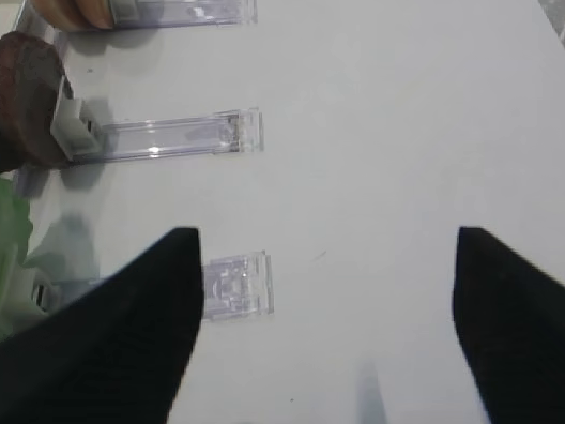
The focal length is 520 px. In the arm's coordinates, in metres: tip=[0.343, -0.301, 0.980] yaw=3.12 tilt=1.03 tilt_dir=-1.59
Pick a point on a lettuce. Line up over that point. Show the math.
Lettuce: at (2, 235)
Going straight down, the gripper lands: below the picture
Offset right in the picture ~ -0.183 m
Offset up in the picture ~ 0.088 m
Picture right, in the arm's axes = (cos(yaw), sin(yaw)) = (cos(3.12), sin(3.12)) = (-1.000, 0.022)
Picture up, in the arm's axes = (-sin(yaw), cos(yaw)) = (-0.022, -1.000)
Move = offset right * picture right + offset up * picture up = -0.183 * (-1.000, 0.022) + 0.088 * (-0.022, -1.000) = (0.181, -0.092) m
New position = tip + move = (0.343, -0.301) + (0.181, -0.092) = (0.524, -0.393) m
Distance to move = sqrt(0.181**2 + (-0.092)**2) = 0.203 m
Already lined up (within 0.02 m)? 0.203 >= 0.02, so no
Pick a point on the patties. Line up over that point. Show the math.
Patties: at (25, 99)
Going straight down, the gripper lands: below the picture
Offset right in the picture ~ -0.190 m
Offset up in the picture ~ 0.173 m
Picture right, in the arm's axes = (cos(yaw), sin(yaw)) = (cos(3.12), sin(3.12)) = (-1.000, 0.022)
Picture up, in the arm's axes = (-sin(yaw), cos(yaw)) = (-0.022, -1.000)
Move = offset right * picture right + offset up * picture up = -0.190 * (-1.000, 0.022) + 0.173 * (-0.022, -1.000) = (0.186, -0.177) m
New position = tip + move = (0.343, -0.301) + (0.186, -0.177) = (0.529, -0.478) m
Distance to move = sqrt(0.186**2 + (-0.177)**2) = 0.257 m
Already lined up (within 0.02 m)? 0.257 >= 0.02, so no
